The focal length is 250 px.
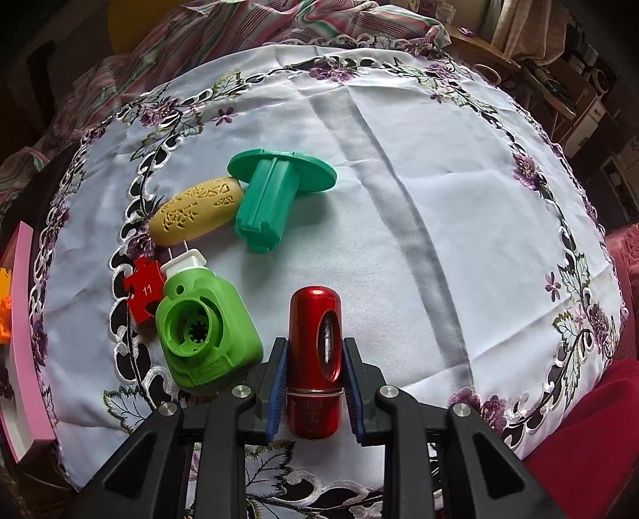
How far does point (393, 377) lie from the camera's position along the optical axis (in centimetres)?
12.7

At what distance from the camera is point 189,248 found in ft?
0.511

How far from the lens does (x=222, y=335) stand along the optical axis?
10.3 centimetres

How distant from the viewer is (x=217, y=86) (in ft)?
0.749

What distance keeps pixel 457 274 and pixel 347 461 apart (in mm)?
137

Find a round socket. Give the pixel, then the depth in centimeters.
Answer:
(204, 335), 10.8 centimeters

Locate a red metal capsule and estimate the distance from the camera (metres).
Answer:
[316, 355], 0.102 metres

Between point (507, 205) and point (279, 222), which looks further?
point (507, 205)

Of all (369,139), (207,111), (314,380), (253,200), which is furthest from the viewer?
(207,111)

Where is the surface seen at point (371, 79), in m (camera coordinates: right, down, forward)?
(0.073, -0.254, 0.229)

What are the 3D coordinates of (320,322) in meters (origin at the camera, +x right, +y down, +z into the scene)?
(0.003, 0.019, 0.105)

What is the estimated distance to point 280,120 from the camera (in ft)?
0.654

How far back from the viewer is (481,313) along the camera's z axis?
13.7 centimetres

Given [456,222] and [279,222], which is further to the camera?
[456,222]

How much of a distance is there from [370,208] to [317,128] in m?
0.100

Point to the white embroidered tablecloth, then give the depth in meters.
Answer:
[419, 208], 0.164 meters

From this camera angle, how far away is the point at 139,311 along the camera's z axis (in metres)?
0.126

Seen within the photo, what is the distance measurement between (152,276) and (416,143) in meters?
0.243

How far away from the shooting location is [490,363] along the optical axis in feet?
0.410

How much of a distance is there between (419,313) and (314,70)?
308mm
